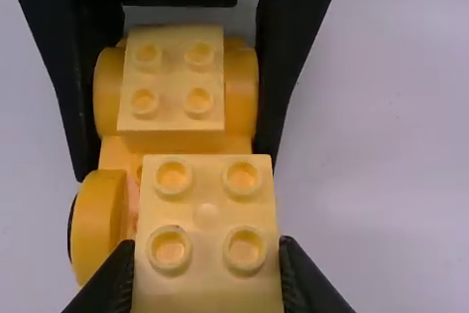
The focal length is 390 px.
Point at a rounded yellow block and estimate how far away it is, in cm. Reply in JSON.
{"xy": [99, 218], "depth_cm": 10.8}
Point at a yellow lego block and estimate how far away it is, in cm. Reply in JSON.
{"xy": [207, 287], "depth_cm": 8.1}
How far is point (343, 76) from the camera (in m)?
0.17
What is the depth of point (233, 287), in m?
0.08
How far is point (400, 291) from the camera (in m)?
0.13
